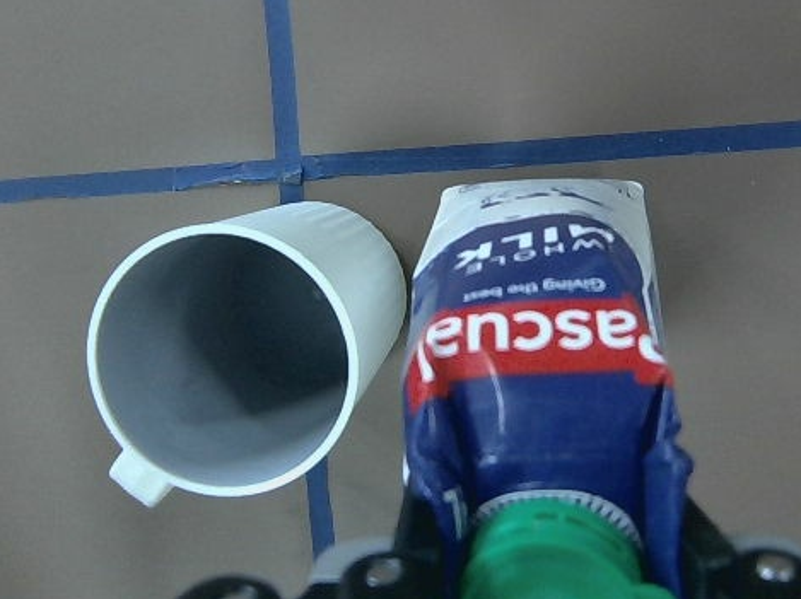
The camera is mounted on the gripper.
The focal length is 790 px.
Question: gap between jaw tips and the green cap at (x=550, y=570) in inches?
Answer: about 1.6 inches

